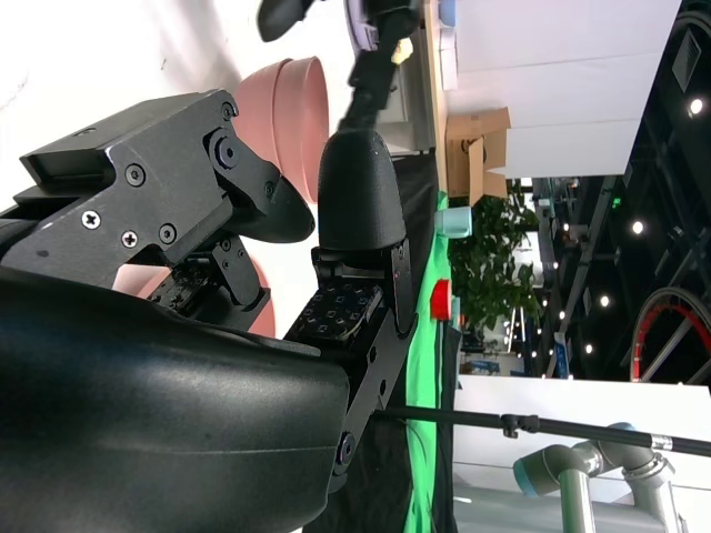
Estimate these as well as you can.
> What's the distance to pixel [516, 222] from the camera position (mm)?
3663
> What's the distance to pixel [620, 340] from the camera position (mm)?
4588
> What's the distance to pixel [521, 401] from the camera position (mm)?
2570
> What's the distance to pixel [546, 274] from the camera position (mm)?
4861
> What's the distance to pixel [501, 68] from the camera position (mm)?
2027
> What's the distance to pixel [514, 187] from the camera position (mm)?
3747
